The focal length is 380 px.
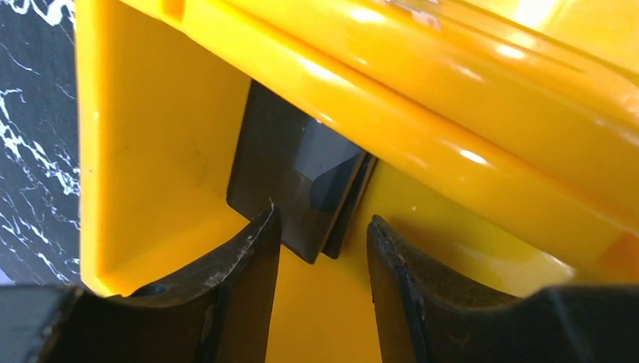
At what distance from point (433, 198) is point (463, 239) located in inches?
0.74

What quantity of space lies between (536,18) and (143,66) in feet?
0.36

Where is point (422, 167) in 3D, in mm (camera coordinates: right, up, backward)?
(17, 2, -63)

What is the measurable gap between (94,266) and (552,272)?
15.5 cm

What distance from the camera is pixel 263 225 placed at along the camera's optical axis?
12.7cm

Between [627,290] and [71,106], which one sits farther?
[71,106]

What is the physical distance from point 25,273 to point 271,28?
1.716ft

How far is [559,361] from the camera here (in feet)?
0.11

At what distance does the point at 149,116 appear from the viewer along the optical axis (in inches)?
4.41

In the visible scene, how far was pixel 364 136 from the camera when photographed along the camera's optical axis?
0.07 meters

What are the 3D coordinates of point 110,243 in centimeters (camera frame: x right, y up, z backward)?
(-6.9, -2.1, -12.6)

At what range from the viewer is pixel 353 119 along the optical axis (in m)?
0.07

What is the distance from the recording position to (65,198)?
0.32 meters

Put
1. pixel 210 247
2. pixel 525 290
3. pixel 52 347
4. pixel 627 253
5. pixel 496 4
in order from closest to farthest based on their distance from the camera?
1. pixel 52 347
2. pixel 627 253
3. pixel 496 4
4. pixel 525 290
5. pixel 210 247

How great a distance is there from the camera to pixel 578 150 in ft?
0.17

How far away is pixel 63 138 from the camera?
0.940 feet

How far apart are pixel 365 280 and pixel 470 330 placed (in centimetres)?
12.5

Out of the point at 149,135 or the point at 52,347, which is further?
the point at 149,135

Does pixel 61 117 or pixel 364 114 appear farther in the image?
pixel 61 117

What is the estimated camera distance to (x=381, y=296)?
11.1 cm

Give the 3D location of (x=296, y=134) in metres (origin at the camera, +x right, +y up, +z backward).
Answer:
(-0.008, 0.018, -0.140)

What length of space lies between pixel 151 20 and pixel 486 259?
0.13 m

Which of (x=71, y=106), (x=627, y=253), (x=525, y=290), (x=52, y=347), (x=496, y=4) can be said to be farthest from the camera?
(x=71, y=106)
